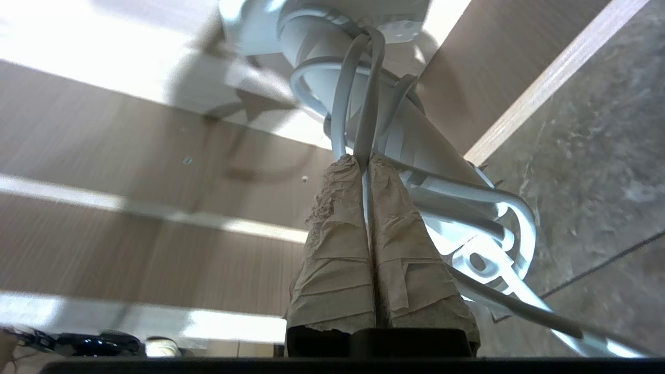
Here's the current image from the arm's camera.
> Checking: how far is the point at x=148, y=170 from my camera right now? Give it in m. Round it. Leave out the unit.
0.28
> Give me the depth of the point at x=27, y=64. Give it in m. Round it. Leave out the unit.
0.29
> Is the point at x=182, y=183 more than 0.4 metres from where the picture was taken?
no
